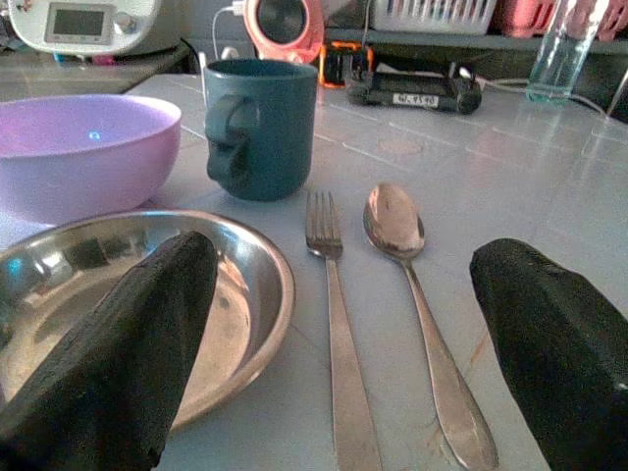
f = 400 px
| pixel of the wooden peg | not in frame |
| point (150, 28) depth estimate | 0.727 m |
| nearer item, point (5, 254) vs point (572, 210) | point (5, 254) |
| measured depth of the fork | 0.192 m |
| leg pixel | not found |
